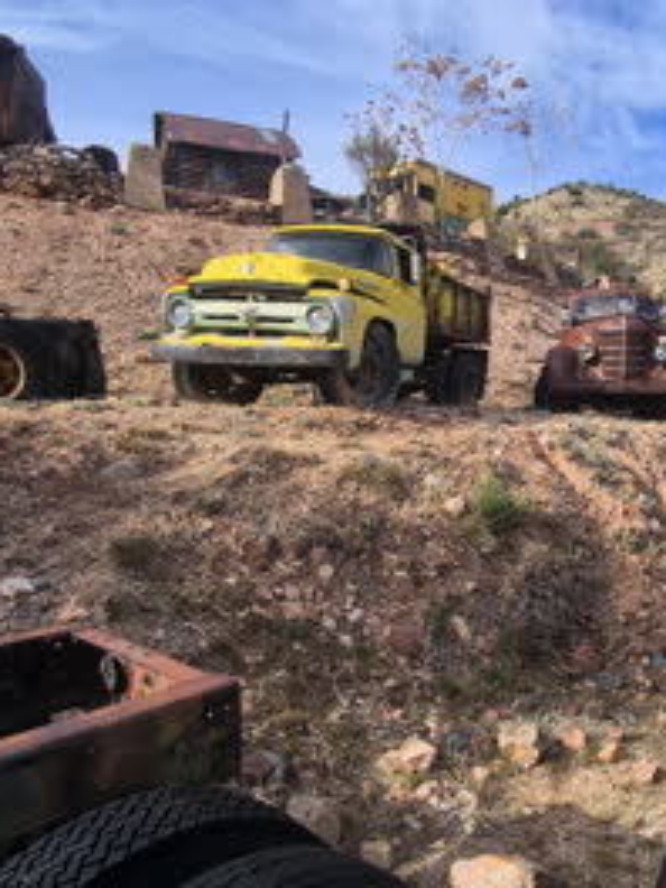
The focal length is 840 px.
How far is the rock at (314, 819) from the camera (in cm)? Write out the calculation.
Edges: (287, 799), (342, 833)
Physical span ≈ 23.9 cm
Apparent span = √((342 - 287)² + (833 - 799)²) = 65 px
Depth = focal length · physical span / apparent span = 840 · 23.9 / 65 = 308.9 cm
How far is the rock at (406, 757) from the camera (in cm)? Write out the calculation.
Edges: (385, 774), (434, 744)
Physical span ≈ 24.8 cm
Apparent span = √((434 - 385)² + (774 - 744)²) = 57 px
Depth = focal length · physical span / apparent span = 840 · 24.8 / 57 = 365.5 cm
